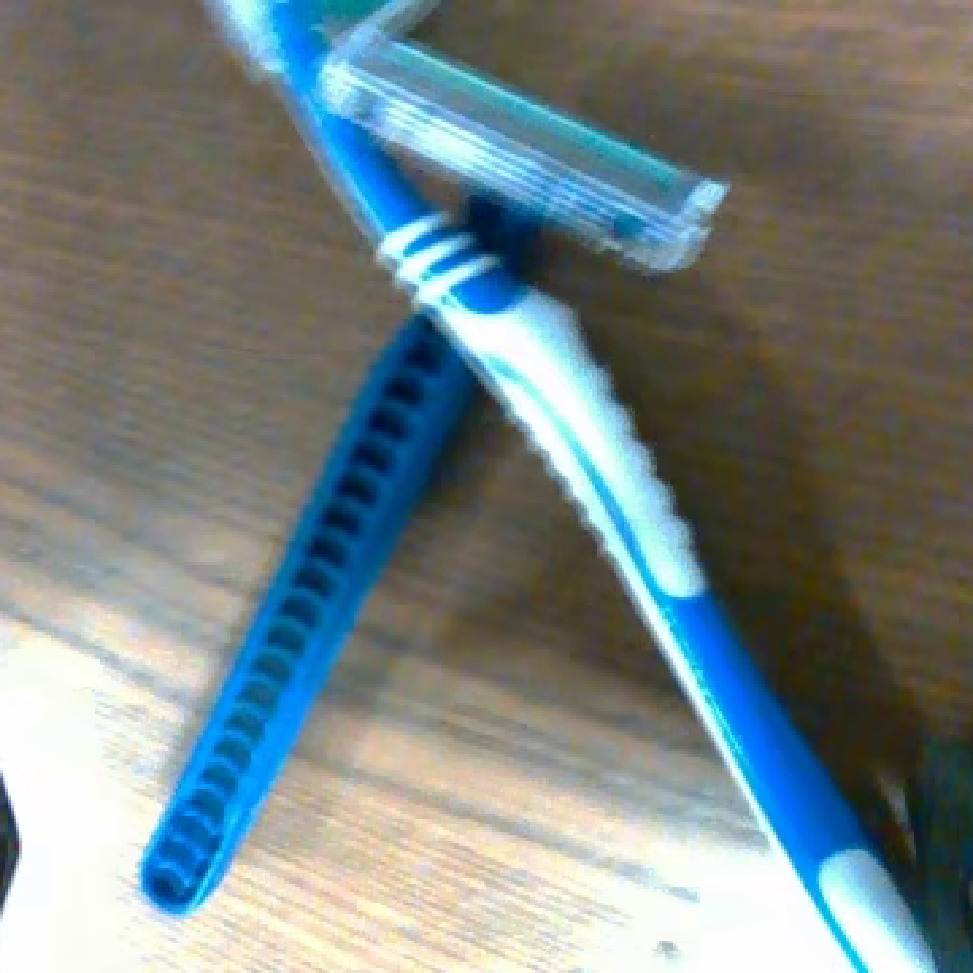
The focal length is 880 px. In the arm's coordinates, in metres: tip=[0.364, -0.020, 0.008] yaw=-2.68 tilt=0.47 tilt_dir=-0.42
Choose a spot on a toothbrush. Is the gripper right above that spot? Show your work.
Toothbrush: at (509, 325)
Going straight down, the gripper lands at: (482, 737)
Gap right in the picture ≈ 0.007 m
Gap up in the picture ≈ 0.052 m
Picture right, in the arm's axes = (cos(yaw), sin(yaw)) = (cos(-2.68), sin(-2.68)) = (-0.895, -0.445)
Picture up, in the arm's axes = (-sin(yaw), cos(yaw)) = (0.445, -0.895)
Move = gap right × picture right + gap up × picture up = 0.007 × (-0.895, -0.445) + 0.052 × (0.445, -0.895) = (0.017, -0.050) m
Goal = tip + move = (0.364, -0.020) + (0.017, -0.050) = (0.381, -0.070) m
Length of the move = √(0.017² + (-0.050)²) = 0.053 m
Lined up (within 0.02 m)? 0.053 ≥ 0.02, so no
